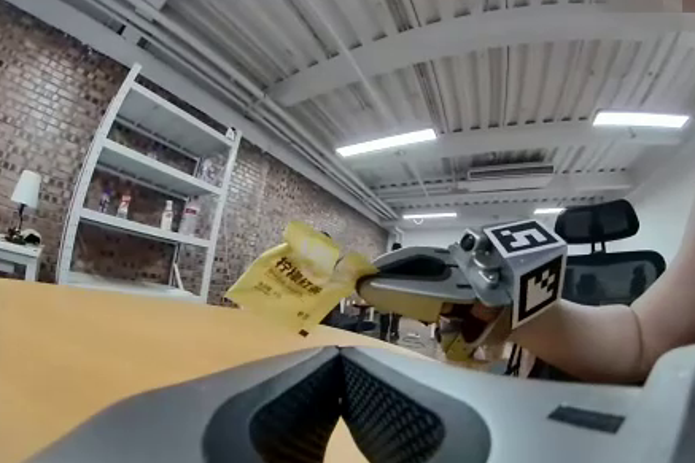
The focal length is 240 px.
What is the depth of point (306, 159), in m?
3.510
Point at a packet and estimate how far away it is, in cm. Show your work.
Location: (298, 279)
Opposite edges: (266, 249), (331, 311)
Size in the image = sqrt((331 - 266)^2 + (311 - 249)^2) = 90 px
Physical size: about 7.6 cm
Distance from the camera = focal length * physical size / size in the image = 240 * 7.6 / 90 = 20.3 cm
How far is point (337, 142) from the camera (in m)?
3.552
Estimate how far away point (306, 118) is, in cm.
308.9
